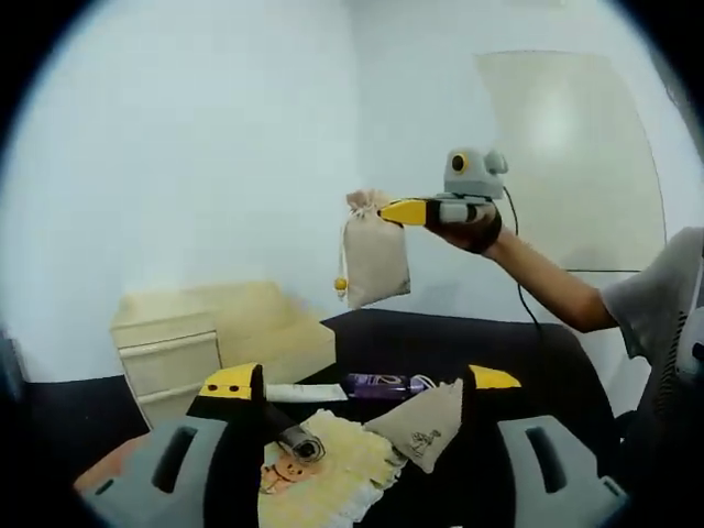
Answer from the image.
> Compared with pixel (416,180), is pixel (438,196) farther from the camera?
Nope.
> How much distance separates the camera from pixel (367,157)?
Roughly 31.0 in.
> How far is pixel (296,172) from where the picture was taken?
Roughly 23.6 in.
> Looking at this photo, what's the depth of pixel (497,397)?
Roughly 2.7 in.
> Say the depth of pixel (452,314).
Roughly 26.0 in.
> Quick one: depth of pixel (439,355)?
Roughly 16.3 in.
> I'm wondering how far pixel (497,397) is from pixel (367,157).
Roughly 33.1 in.
